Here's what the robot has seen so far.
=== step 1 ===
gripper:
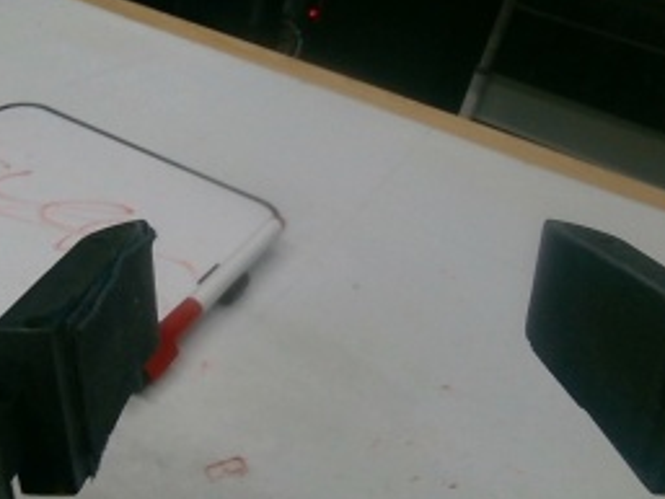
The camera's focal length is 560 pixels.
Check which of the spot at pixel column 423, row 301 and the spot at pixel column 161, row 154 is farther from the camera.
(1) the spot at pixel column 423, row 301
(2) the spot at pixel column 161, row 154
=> (2) the spot at pixel column 161, row 154
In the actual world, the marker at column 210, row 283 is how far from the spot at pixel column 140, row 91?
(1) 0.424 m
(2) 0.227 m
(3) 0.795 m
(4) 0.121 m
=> (2) 0.227 m
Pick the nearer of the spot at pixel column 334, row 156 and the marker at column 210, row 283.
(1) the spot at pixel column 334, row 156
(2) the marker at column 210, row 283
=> (2) the marker at column 210, row 283
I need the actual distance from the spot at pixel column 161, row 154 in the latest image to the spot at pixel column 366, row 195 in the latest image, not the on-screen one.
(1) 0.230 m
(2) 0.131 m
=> (2) 0.131 m
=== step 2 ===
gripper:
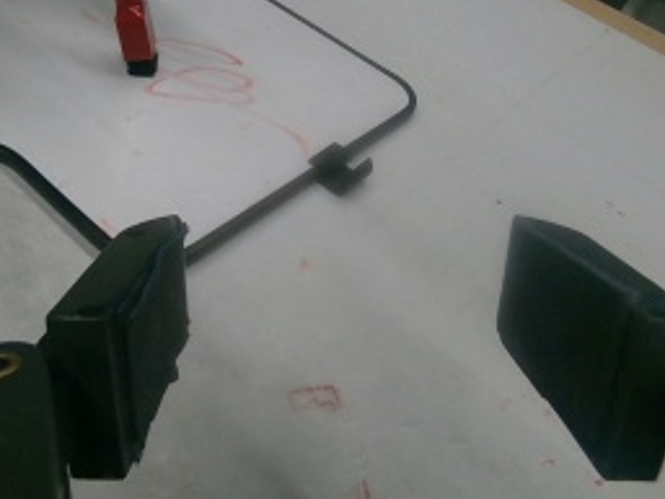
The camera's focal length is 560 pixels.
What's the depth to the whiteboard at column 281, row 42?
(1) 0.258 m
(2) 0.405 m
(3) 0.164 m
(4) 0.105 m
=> (1) 0.258 m
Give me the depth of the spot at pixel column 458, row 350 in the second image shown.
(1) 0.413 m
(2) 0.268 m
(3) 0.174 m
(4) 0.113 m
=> (3) 0.174 m
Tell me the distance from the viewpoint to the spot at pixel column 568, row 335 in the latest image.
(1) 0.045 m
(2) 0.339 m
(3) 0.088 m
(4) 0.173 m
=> (3) 0.088 m
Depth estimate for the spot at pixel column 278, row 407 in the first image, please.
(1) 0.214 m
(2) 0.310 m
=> (1) 0.214 m
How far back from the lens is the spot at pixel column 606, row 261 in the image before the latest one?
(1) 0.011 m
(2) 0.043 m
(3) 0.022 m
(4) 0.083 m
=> (4) 0.083 m
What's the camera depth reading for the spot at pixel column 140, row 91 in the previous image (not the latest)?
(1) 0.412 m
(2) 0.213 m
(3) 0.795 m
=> (1) 0.412 m
